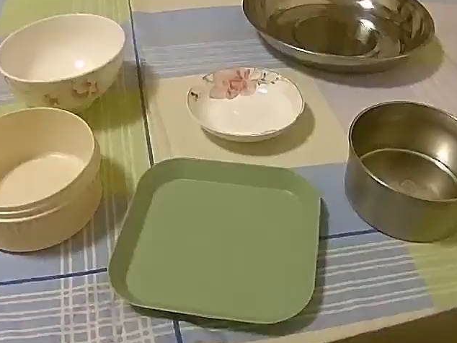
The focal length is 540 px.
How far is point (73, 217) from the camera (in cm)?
38.4
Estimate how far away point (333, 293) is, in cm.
36.5
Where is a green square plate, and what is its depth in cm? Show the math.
Pixel: (220, 244)
Endpoints: (120, 230), (319, 253)
Apparent span = √((319 - 120)² + (253 - 230)²) = 200 px
Actual span ≈ 14.4 cm
Depth = focal length × actual span / apparent span = 540 × 14.4 / 200 = 38.9 cm
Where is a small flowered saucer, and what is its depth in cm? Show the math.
Pixel: (246, 105)
Endpoints: (187, 105), (305, 105)
Apparent span = 305 - 187 = 118 px
Actual span ≈ 10.6 cm
Depth = focal length × actual span / apparent span = 540 × 10.6 / 118 = 48.5 cm
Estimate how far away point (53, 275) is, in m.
0.37
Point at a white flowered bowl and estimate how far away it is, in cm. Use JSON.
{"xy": [61, 60], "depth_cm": 50.9}
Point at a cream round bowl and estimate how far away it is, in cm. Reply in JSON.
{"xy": [27, 179], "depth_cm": 43.6}
